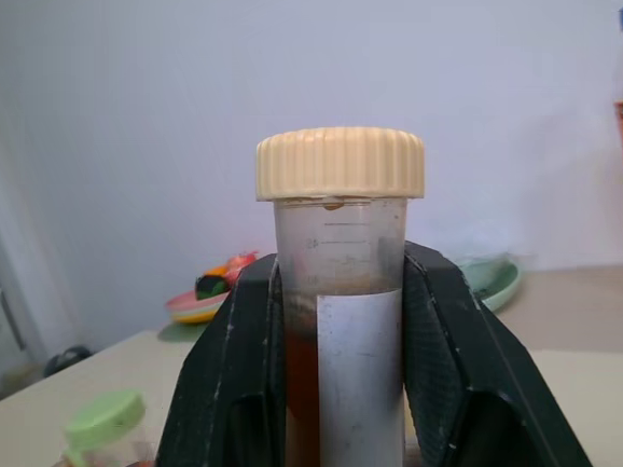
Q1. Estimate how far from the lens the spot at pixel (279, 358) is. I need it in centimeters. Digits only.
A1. 6.9

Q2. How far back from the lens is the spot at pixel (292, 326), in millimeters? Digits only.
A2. 83

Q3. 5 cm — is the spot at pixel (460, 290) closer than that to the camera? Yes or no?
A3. no

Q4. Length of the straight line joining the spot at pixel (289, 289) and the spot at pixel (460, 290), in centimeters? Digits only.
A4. 3.1

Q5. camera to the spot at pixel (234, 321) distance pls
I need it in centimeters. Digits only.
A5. 7.0

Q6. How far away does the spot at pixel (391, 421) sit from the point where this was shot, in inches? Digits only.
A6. 3.2

